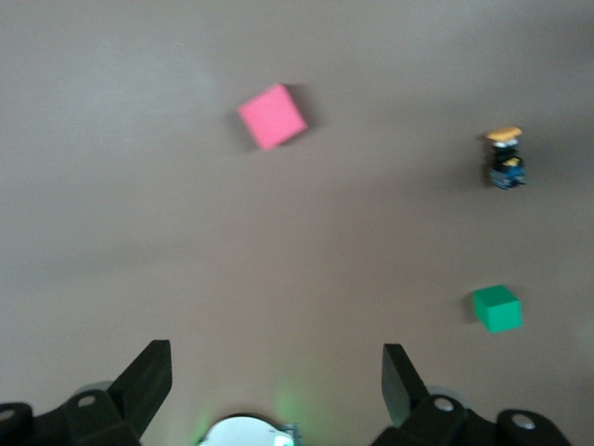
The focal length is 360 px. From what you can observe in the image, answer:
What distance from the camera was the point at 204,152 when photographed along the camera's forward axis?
0.512 m

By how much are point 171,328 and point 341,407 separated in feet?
1.137

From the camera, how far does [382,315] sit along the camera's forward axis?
1.988ft

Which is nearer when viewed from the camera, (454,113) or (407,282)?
(454,113)

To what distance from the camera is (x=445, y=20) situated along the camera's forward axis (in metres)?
0.455

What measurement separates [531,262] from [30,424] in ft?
2.138

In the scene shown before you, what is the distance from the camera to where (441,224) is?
0.550 metres

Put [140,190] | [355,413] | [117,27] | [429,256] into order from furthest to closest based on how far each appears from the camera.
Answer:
1. [355,413]
2. [429,256]
3. [140,190]
4. [117,27]

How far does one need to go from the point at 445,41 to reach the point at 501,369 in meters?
0.559

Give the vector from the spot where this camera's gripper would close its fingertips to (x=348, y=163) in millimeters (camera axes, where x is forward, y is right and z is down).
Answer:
(353, 80, -153)

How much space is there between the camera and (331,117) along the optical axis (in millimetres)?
495

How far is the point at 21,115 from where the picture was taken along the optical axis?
19.39 inches

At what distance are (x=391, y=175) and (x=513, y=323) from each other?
0.302 meters

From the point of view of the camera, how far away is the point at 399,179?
0.526 m

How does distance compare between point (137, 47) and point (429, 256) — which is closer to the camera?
point (137, 47)

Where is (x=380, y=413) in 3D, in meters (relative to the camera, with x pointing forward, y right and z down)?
(0.680, 0.152, 0.353)

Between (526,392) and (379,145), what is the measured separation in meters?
0.547

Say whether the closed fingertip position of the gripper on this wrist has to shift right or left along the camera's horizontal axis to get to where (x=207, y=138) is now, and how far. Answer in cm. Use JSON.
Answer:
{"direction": "left", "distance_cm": 12.0}

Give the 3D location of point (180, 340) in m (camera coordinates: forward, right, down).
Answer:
(0.622, -0.207, 0.197)

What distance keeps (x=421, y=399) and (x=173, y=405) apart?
685 millimetres

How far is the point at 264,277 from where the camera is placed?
0.580 meters

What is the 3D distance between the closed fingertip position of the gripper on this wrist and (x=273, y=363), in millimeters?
509

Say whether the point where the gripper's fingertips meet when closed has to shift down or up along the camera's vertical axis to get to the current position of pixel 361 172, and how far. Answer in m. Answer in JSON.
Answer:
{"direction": "up", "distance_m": 0.141}

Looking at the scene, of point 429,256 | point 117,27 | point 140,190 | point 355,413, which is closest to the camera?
point 117,27

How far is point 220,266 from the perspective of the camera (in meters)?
0.573

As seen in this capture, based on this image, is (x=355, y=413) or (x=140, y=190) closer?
(x=140, y=190)

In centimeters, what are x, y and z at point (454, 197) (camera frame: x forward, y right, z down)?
(53.6, 23.1, -4.4)
